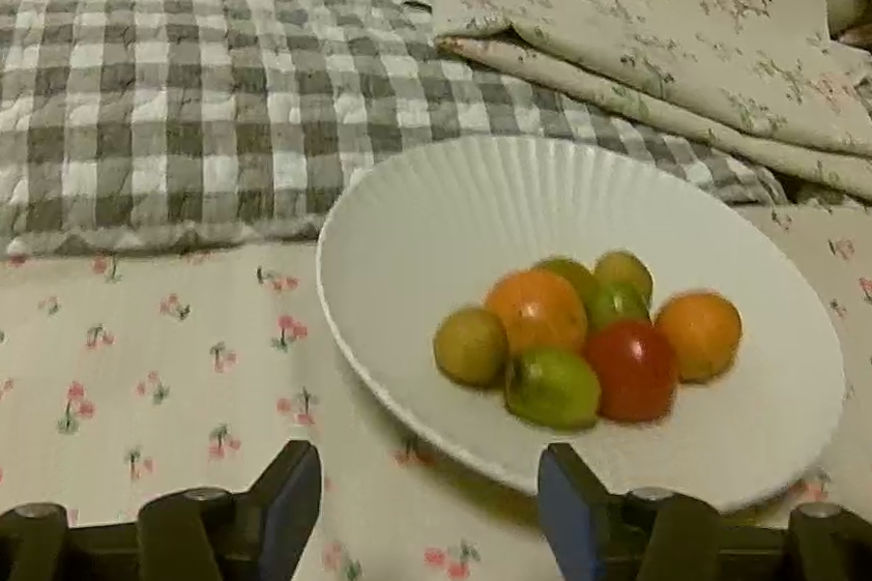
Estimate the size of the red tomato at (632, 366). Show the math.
Physical span: about 3.8 cm
Edge pixels: (620, 321), (647, 421)
Span in the image = sqrt((647 - 620)^2 + (421 - 321)^2) = 104 px
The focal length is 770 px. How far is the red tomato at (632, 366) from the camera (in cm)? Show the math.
Depth = focal length * physical span / span in the image = 770 * 3.8 / 104 = 28.1 cm
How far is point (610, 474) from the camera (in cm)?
24.1
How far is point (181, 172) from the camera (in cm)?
31.6
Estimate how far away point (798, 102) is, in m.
0.458
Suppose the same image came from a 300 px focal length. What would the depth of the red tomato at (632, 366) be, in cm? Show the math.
Depth = focal length * physical span / span in the image = 300 * 3.8 / 104 = 11.0 cm
